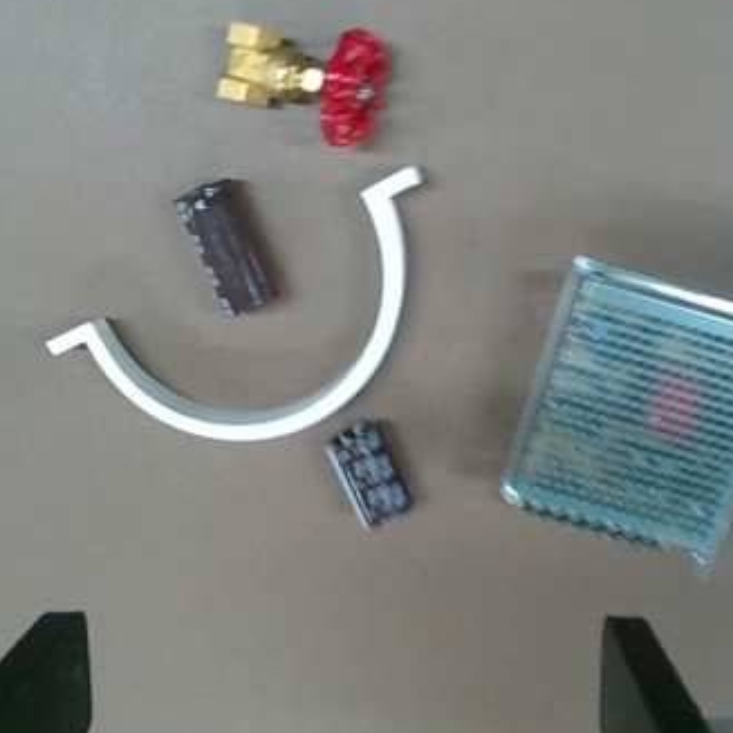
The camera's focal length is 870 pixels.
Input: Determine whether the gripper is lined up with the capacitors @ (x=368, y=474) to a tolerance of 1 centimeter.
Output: No.
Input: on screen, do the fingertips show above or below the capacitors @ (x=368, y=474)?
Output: In the photo, the fingertips are below the capacitors @ (x=368, y=474).
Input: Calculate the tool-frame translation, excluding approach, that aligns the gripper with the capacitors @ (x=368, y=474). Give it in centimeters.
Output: You'd move 0.5 centimeters to the left and 3.0 centimeters down.
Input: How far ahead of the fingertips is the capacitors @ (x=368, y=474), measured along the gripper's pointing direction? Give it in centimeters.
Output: That'd be 26.6 centimeters.
